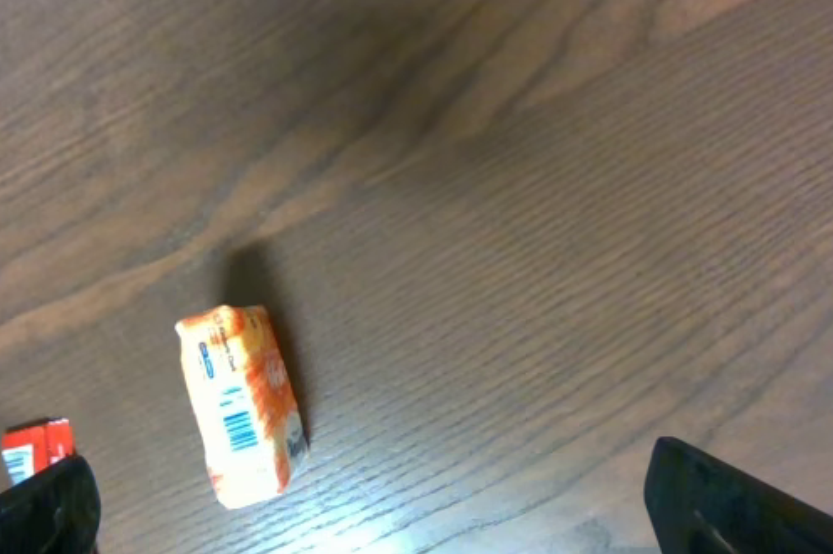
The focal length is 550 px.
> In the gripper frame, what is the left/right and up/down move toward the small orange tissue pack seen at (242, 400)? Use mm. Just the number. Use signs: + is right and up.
-45, -50
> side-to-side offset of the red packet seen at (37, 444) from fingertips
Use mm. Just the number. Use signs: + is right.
-159
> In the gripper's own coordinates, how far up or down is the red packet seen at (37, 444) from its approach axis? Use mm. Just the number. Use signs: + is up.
-105
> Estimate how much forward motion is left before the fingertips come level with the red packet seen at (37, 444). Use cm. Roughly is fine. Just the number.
14
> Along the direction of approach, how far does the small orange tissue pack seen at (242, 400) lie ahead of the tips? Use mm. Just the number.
98
